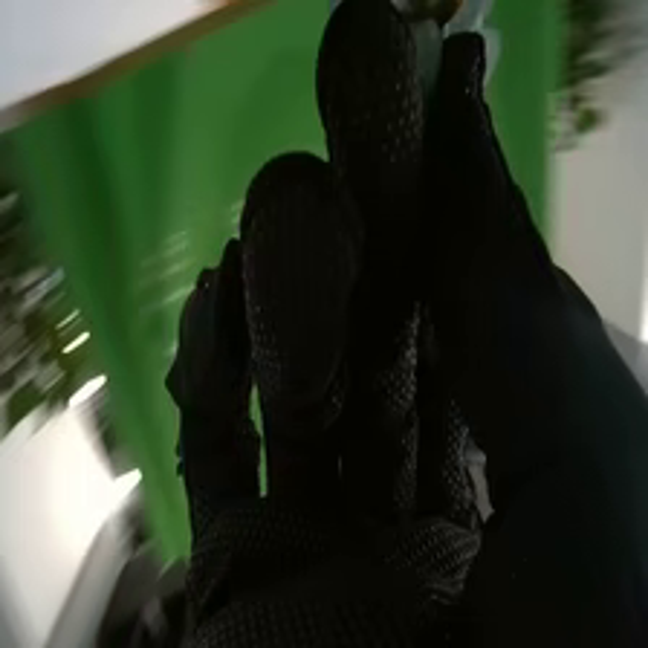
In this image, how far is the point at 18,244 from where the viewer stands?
2045mm

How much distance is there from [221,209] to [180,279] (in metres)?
0.212

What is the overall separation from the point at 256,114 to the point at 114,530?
261.5 centimetres

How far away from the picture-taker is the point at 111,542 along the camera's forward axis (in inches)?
107.98

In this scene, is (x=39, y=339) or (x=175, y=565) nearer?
(x=175, y=565)

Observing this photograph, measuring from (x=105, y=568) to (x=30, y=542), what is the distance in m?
0.530

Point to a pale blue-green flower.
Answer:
(475, 21)

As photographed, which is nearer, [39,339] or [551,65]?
[551,65]

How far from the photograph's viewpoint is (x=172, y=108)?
1112 mm

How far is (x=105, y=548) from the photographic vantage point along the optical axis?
271.5cm

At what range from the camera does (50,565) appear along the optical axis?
2443 mm

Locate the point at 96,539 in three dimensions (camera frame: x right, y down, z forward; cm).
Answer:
(-190.2, 101.3, 267.4)

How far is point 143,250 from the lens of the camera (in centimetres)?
116.5

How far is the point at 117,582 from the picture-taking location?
276.0cm

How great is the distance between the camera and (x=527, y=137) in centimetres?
128.8

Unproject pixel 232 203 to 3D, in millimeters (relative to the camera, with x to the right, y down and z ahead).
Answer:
(-347, -244, 1201)

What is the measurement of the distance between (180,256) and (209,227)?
0.122 metres

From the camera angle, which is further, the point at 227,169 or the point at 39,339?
the point at 39,339
